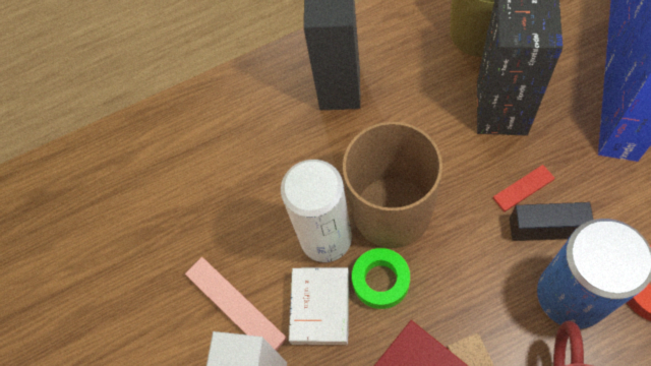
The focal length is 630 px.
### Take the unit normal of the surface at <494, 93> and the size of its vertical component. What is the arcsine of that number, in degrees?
0

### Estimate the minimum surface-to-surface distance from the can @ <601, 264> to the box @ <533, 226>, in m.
0.02

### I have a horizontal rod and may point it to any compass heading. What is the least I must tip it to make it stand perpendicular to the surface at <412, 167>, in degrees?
3

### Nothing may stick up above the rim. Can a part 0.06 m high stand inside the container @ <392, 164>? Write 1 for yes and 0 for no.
1

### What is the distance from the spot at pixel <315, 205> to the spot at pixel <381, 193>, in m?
0.16

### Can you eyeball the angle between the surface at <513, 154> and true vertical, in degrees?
90

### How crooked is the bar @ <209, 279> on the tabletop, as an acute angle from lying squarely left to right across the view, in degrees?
43

